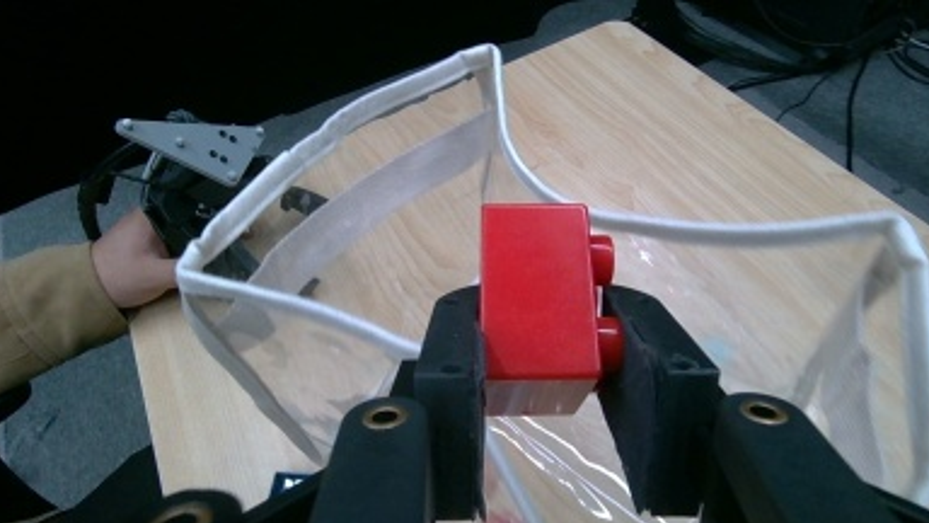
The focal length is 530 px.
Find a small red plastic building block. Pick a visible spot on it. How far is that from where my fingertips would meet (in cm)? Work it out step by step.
Where the fingertips would meet: pixel (541, 331), depth ≈ 11.2 cm
Small red plastic building block: pixel (552, 342), depth ≈ 9.4 cm
Ahead = object depth − fingertip depth = 9.4 − 11.2 = -1.8 cm
Right of the fingertips ≈ 0.1 cm
Down from the fingertips ≈ 0.1 cm
Distance = √(ahead² + right² + down²) = √((-1.8)² + 0.1² + 0.1²) = 1.8 cm
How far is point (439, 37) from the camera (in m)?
1.466
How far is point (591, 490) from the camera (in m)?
0.331
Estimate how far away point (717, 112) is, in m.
0.516
